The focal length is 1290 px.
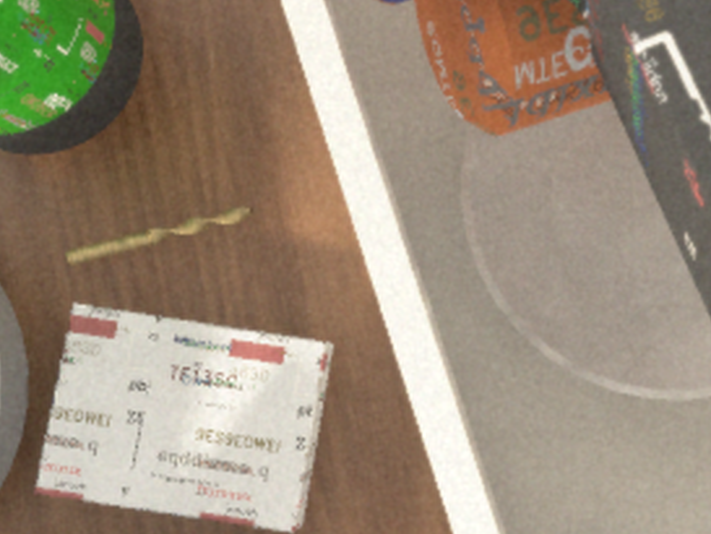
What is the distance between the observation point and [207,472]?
1.449 ft

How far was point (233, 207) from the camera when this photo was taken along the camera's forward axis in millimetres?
469

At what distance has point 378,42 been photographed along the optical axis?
0.470 meters

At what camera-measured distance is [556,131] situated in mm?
454

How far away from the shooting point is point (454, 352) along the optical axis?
45.9 centimetres
